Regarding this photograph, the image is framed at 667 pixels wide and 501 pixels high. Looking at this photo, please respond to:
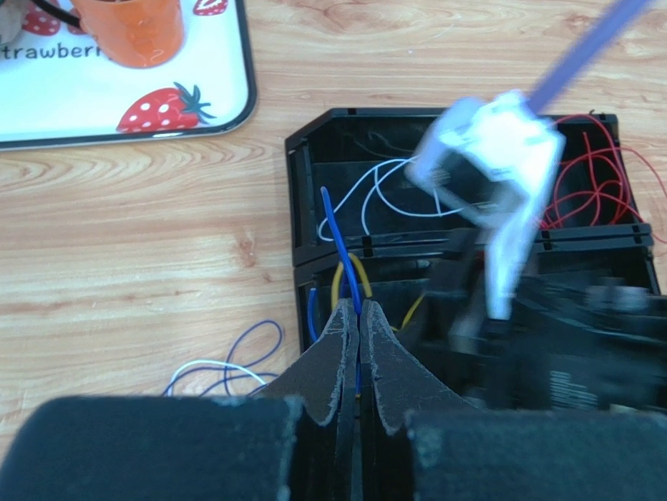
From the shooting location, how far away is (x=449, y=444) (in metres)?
0.031

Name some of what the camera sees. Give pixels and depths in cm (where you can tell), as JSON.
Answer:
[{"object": "thin blue cable", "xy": [338, 240]}, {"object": "black box", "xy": [300, 186], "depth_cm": 40.6}]

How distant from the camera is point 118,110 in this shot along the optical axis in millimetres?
439

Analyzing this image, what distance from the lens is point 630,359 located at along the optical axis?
164 mm

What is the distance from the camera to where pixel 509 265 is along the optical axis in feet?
0.597

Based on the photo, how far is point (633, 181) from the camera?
1.627 feet

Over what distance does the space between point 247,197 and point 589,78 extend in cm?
42.4

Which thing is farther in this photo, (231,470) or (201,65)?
(201,65)

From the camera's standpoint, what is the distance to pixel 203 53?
0.469m

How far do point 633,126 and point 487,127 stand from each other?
1.560ft

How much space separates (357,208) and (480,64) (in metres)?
0.236

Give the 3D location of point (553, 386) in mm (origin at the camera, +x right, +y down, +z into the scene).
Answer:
(87, 54, 177)

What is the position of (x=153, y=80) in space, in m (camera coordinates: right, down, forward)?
(-0.171, -0.162, 0.453)

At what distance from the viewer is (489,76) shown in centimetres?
51.3

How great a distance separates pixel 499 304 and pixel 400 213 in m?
0.269

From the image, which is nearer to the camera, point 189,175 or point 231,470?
point 231,470

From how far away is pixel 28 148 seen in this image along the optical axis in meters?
0.420
